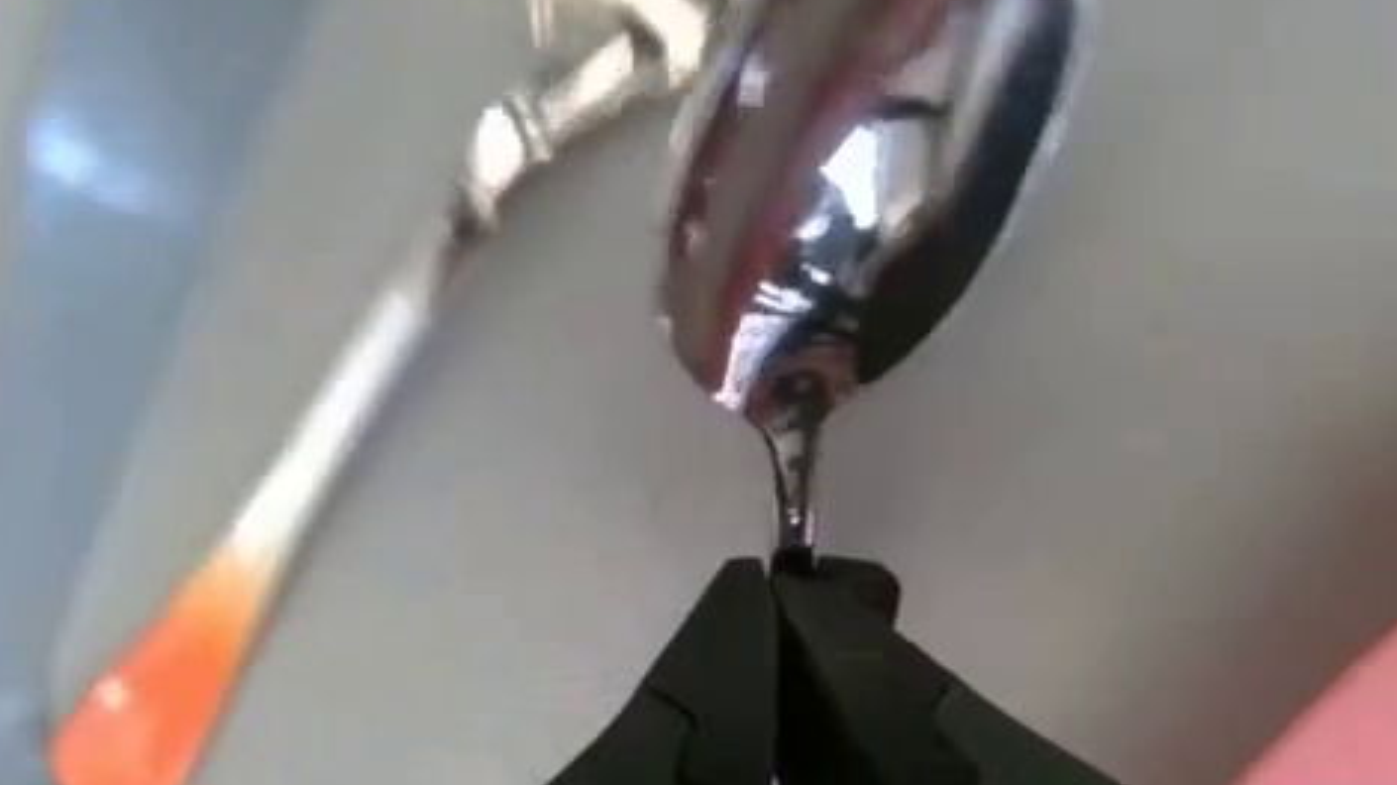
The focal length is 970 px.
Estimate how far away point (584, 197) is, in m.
0.106
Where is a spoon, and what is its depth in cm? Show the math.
Position in the image: (866, 129)
Endpoints: (689, 98), (976, 266)
Size in the image = √((976 − 689)² + (266 − 98)²) = 333 px
True size ≈ 3.3 cm
Depth = focal length × true size ÷ size in the image = 970 × 3.3 ÷ 333 = 9.6 cm
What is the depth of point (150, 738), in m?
0.158
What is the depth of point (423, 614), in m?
0.133
